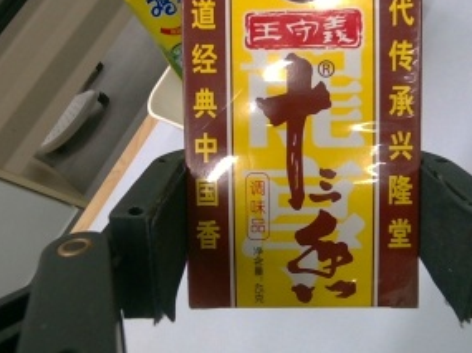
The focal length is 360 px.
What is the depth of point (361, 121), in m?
0.079
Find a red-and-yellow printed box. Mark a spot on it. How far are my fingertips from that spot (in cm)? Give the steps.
Where the fingertips would meet: pixel (292, 178), depth ≈ 11.4 cm
Red-and-yellow printed box: pixel (302, 22), depth ≈ 7.8 cm
Forward = object depth − fingertip depth = 7.8 − 11.4 = -3.6 cm
Right of the fingertips ≈ -0.1 cm
Down from the fingertips ≈ -3.6 cm
Straight-line distance = √(forward² + right² + down²) = √((-3.6)² + (-0.1)² + (-3.6)²) = 5.1 cm
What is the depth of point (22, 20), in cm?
116.1
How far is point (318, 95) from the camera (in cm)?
7.9
